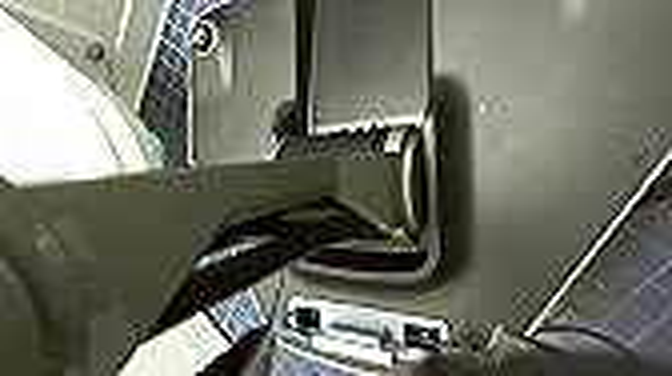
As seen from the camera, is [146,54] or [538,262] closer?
[538,262]

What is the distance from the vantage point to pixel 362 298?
461 millimetres

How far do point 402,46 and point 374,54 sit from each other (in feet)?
0.129

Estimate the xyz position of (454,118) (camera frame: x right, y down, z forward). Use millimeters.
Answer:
(140, -81, 384)

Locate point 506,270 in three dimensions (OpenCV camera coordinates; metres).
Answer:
(0.193, 0.084, 0.373)

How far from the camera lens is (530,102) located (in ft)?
1.163

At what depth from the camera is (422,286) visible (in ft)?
1.379

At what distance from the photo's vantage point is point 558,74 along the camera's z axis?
34.2cm

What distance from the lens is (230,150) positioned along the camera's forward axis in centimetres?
56.9

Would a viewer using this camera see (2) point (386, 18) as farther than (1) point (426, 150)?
Yes

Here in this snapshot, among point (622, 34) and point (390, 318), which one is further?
point (390, 318)

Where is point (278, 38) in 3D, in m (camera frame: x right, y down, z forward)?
(-0.071, -0.225, 0.511)

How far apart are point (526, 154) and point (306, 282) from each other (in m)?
0.323

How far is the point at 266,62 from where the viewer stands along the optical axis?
523mm

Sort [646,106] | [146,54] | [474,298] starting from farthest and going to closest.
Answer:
[146,54]
[474,298]
[646,106]

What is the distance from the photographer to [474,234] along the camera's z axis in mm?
389

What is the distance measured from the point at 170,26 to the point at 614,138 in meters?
1.040

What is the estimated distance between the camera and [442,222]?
1.319 ft

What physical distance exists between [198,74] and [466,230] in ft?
1.604

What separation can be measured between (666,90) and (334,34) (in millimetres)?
378

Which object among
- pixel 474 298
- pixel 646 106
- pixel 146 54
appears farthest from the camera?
pixel 146 54

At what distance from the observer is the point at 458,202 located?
0.392 meters

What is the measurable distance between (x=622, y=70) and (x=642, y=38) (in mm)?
29
